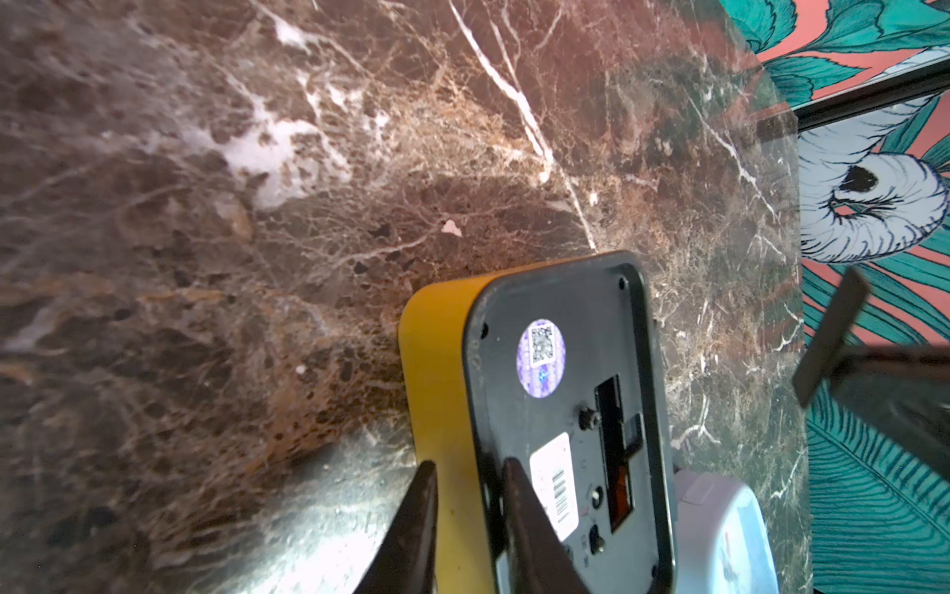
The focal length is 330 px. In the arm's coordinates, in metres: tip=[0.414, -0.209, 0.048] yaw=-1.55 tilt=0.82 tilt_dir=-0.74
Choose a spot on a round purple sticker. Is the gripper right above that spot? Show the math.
Round purple sticker: at (542, 353)
Going straight down, the gripper lands at: (467, 476)
Offset right in the picture ≈ 0.027 m
Offset up in the picture ≈ 0.031 m
Picture right, in the arm's axes = (cos(yaw), sin(yaw)) = (cos(-1.55), sin(-1.55)) = (0.021, -1.000)
Picture up, in the arm's axes = (-sin(yaw), cos(yaw)) = (1.000, 0.021)
Move = offset right × picture right + offset up × picture up = 0.027 × (0.021, -1.000) + 0.031 × (1.000, 0.021) = (0.032, -0.026) m
Target = tip + move = (0.414, -0.209) + (0.032, -0.026) = (0.446, -0.235) m
Distance to move = √(0.032² + (-0.026)²) = 0.041 m
Lined up (within 0.02 m)? 0.041 ≥ 0.02, so no
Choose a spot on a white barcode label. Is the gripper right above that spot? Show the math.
White barcode label: at (552, 467)
Going straight down, the gripper lands at: (467, 476)
Offset right in the picture ≈ 0.032 m
Offset up in the picture ≈ -0.004 m
Picture right, in the arm's axes = (cos(yaw), sin(yaw)) = (cos(-1.55), sin(-1.55)) = (0.021, -1.000)
Picture up, in the arm's axes = (-sin(yaw), cos(yaw)) = (1.000, 0.021)
Move = offset right × picture right + offset up × picture up = 0.032 × (0.021, -1.000) + (-0.004) × (1.000, 0.021) = (-0.003, -0.032) m
Target = tip + move = (0.414, -0.209) + (-0.003, -0.032) = (0.411, -0.241) m
Distance to move = √((-0.003)² + (-0.032)²) = 0.032 m
Lined up (within 0.02 m)? 0.032 ≥ 0.02, so no
